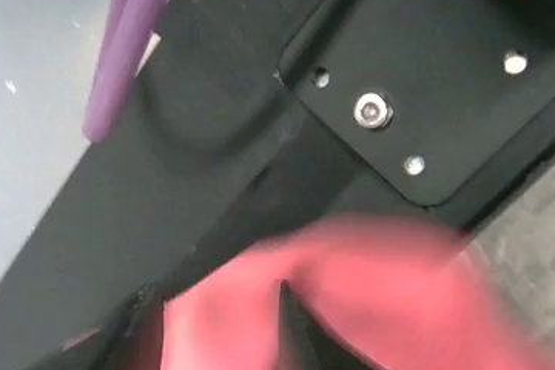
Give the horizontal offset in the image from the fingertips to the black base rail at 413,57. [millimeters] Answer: Estimate: 58 mm to the right.
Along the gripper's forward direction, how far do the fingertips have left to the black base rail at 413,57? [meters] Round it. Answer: Roughly 0.08 m.
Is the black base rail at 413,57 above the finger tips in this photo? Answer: Yes.
